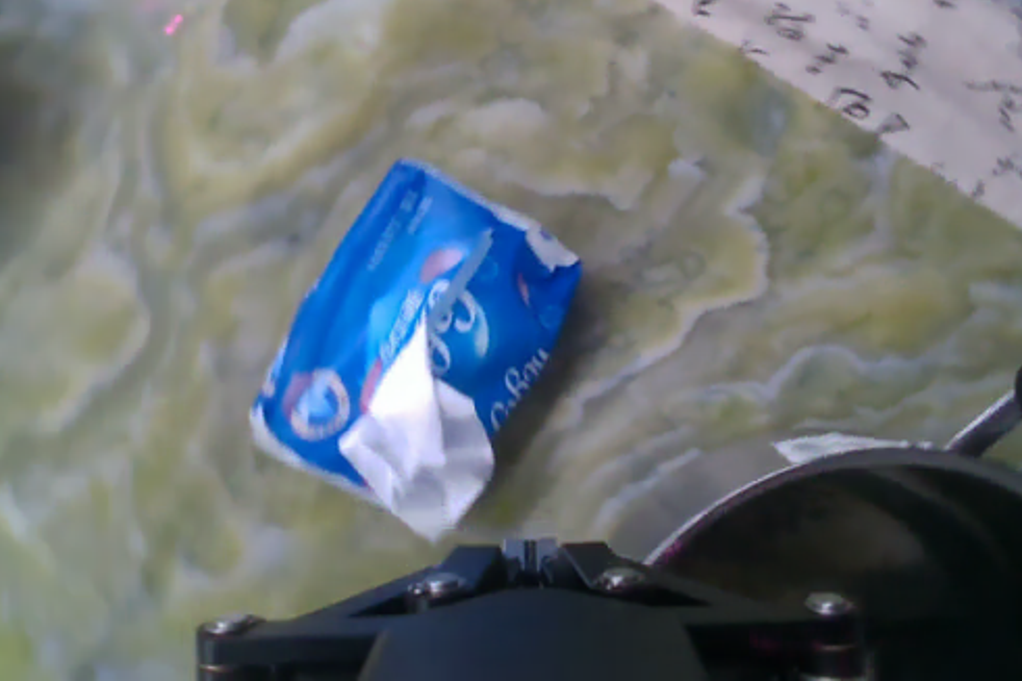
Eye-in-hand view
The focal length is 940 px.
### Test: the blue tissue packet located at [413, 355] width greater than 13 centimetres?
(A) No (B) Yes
A

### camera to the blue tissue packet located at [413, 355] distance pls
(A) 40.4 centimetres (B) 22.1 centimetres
A

